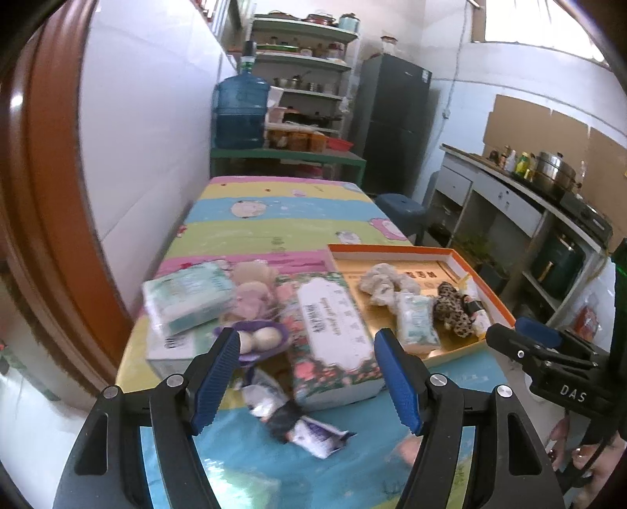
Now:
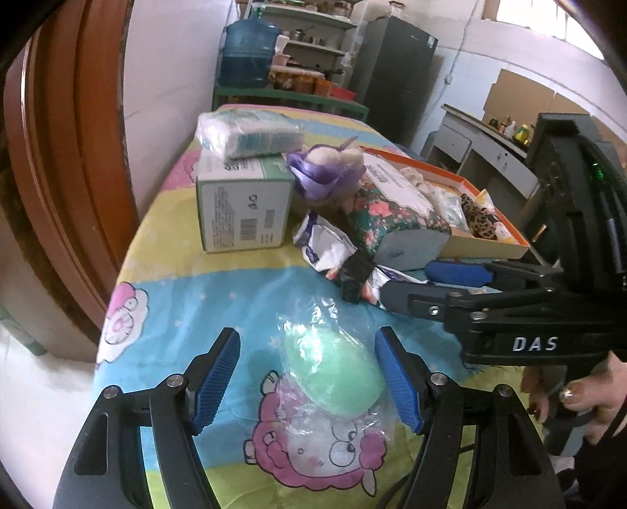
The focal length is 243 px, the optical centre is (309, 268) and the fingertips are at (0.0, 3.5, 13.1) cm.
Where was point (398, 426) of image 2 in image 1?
out of view
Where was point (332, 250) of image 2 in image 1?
[262, 404]
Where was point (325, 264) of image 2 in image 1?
[258, 412]
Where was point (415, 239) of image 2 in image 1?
[342, 391]
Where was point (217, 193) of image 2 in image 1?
[163, 366]
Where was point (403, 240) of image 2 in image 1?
[328, 395]
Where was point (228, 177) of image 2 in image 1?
[168, 357]
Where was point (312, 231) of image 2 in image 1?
[245, 389]
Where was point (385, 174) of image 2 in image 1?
[326, 315]
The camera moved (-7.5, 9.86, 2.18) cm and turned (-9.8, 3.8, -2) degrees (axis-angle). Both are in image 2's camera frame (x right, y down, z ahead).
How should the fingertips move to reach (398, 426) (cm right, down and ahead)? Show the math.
Match in image 1: out of view, so can't triangulate
Depth by eye ≈ 12.0 cm
Right of the camera ≈ 5.6 cm
Down from the camera ≈ 9.9 cm
From the fingertips = (right, down, depth) - fingertips = (5.6, 9.9, 12.0) - (0.0, 3.5, 13.1) = (5.6, 6.4, -1.1) cm
Between the fingers? no
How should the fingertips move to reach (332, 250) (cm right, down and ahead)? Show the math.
Match in image 1: (262, 404)
Lens distortion: too large to triangulate
Depth by eye ≈ 18.2 cm
Right of the camera = (x - centre x) × depth / focal length = (332 - 309) × 18.2 / 243 = 1.7 cm
Down from the camera = (y - centre y) × depth / focal length = (250 - 268) × 18.2 / 243 = -1.3 cm
From the fingertips = (right, down, depth) - fingertips = (1.7, -1.3, 18.2) - (0.0, 3.5, 13.1) = (1.7, -4.8, 5.1) cm
Between the fingers? no
